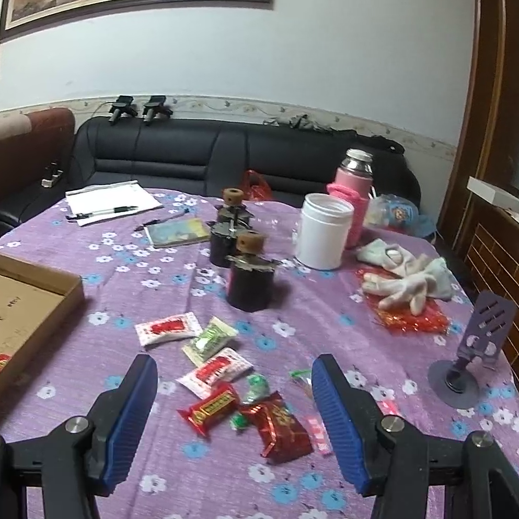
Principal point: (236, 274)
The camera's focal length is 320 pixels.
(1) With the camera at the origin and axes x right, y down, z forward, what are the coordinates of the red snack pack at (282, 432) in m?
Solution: (0.038, 0.127, 0.238)
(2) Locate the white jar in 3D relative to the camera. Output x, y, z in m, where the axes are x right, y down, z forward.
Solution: (0.137, -0.084, 0.469)
